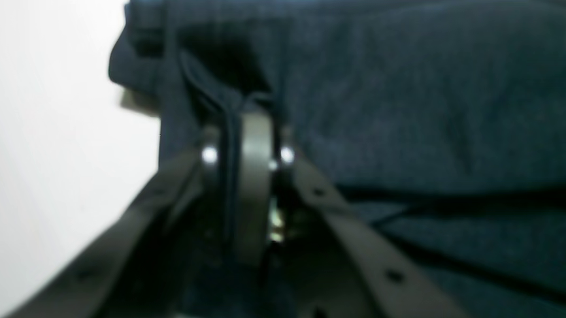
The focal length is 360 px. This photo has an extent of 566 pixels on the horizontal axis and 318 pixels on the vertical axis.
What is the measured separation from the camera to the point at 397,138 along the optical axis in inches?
4.99

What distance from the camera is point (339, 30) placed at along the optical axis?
131 mm

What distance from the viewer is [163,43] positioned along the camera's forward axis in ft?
0.433

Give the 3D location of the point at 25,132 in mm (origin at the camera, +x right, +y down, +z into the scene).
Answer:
(-124, -13, 158)

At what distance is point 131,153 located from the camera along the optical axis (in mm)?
151

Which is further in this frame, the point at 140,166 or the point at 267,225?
the point at 140,166

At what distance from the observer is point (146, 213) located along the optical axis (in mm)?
73

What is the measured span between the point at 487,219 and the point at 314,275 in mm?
77

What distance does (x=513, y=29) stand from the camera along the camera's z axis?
0.407 feet

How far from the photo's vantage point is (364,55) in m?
0.131

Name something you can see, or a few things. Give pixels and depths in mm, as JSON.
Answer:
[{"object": "T-shirt", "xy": [436, 90], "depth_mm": 128}]

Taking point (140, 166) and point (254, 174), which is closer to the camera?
point (254, 174)

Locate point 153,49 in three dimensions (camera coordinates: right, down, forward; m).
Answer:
(-0.050, -0.043, 0.134)

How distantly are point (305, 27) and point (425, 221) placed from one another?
79mm

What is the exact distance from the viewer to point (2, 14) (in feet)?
0.538

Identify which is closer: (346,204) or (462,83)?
(346,204)

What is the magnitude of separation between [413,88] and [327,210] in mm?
69

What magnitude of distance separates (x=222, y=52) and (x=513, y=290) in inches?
5.08
